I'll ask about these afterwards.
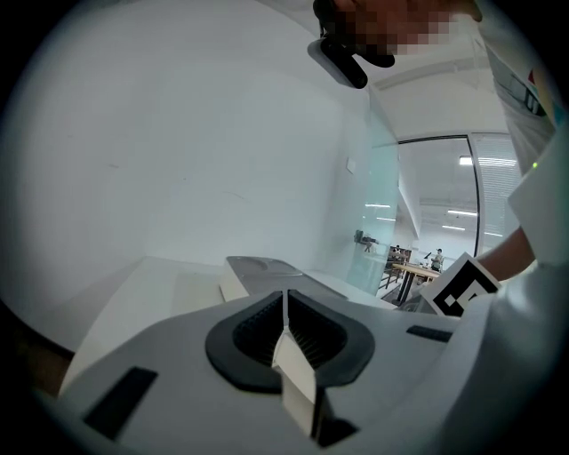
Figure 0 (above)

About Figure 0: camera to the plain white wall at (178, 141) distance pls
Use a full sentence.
The plain white wall at (178, 141) appears at a camera distance of 0.315 meters.

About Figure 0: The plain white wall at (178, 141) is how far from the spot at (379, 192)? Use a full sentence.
The distance from the spot at (379, 192) to the plain white wall at (178, 141) is 1.227 meters.

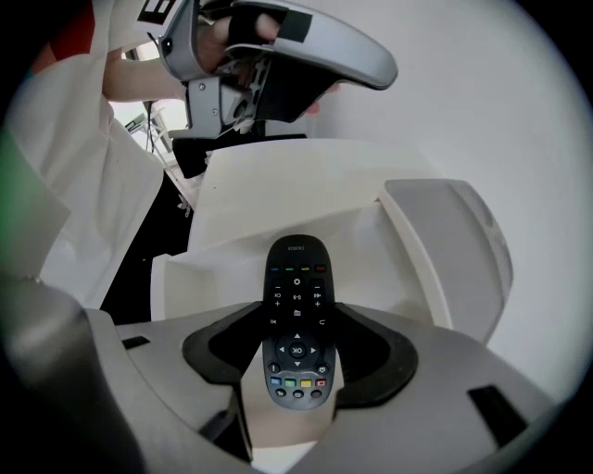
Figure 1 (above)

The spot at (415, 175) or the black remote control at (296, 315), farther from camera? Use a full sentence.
Of the spot at (415, 175) and the black remote control at (296, 315), the more distant from the viewpoint is the spot at (415, 175).

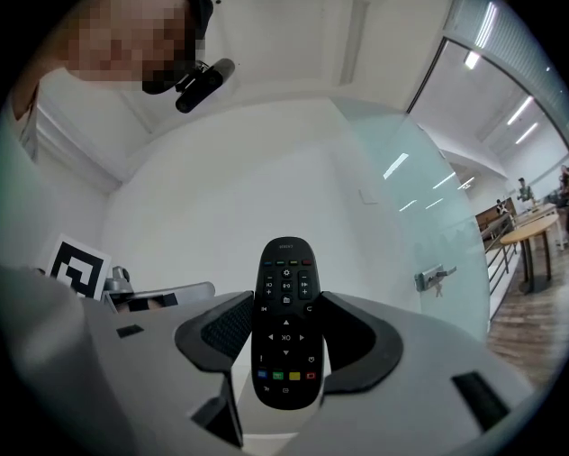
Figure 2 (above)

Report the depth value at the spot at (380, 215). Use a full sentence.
The camera sees the spot at (380, 215) at a depth of 0.588 meters.

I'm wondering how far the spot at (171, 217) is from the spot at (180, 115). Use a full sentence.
The 3D distance between the spot at (180, 115) and the spot at (171, 217) comes to 1.393 meters.

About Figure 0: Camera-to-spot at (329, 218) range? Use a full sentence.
Along the camera's viewing axis, the spot at (329, 218) is 0.727 meters out.

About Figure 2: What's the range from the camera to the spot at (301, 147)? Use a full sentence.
Along the camera's viewing axis, the spot at (301, 147) is 0.736 meters out.

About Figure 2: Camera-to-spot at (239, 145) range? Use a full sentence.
Relative to the camera, the spot at (239, 145) sits at a depth of 0.771 meters.

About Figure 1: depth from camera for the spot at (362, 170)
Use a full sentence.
In camera coordinates, the spot at (362, 170) has a depth of 0.257 meters.

